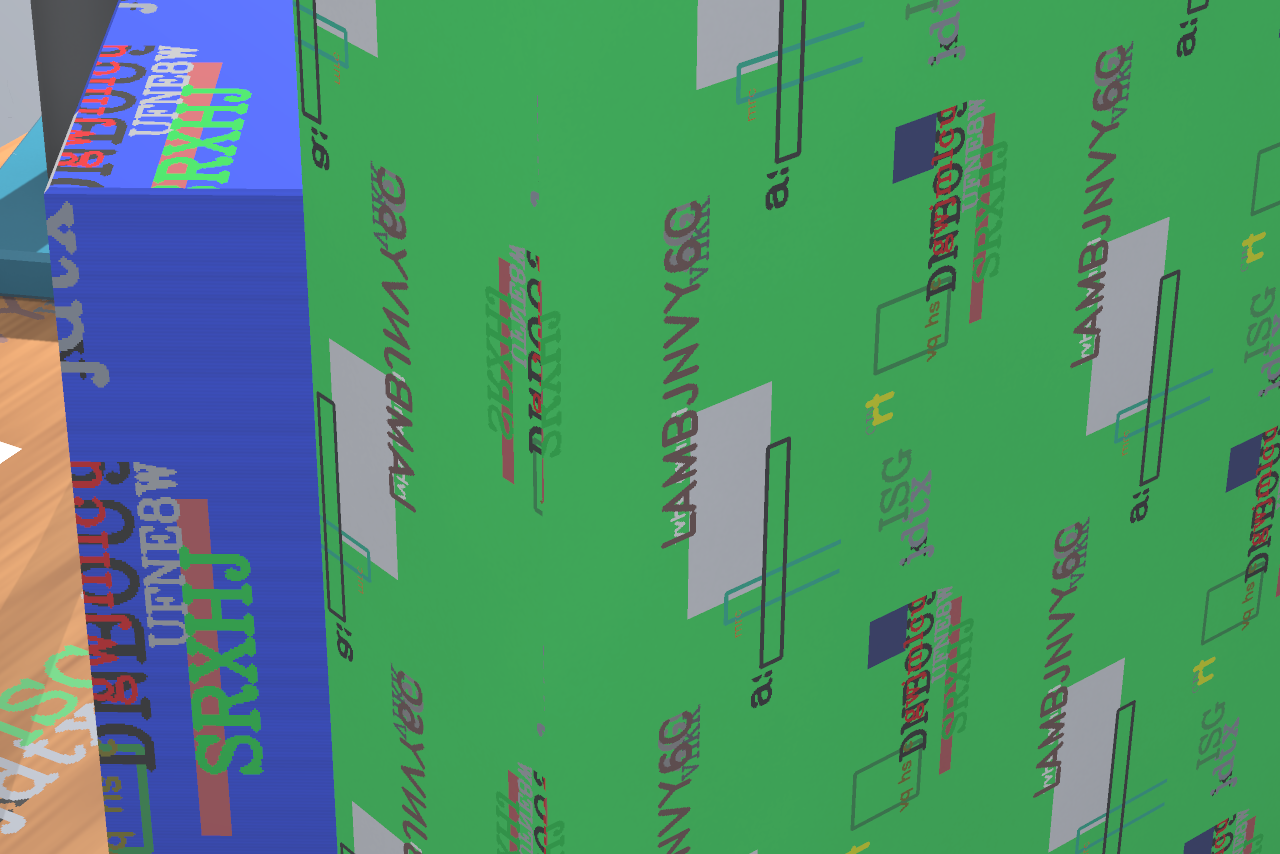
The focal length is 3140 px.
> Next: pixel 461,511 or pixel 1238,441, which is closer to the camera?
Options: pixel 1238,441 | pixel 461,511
pixel 461,511
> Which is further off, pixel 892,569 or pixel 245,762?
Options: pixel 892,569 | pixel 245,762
pixel 245,762
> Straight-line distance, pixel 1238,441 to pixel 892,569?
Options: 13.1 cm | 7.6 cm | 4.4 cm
7.6 cm
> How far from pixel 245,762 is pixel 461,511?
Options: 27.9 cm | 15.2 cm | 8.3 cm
15.2 cm
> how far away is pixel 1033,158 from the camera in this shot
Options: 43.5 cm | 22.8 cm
43.5 cm
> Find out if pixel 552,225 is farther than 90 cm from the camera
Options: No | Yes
No
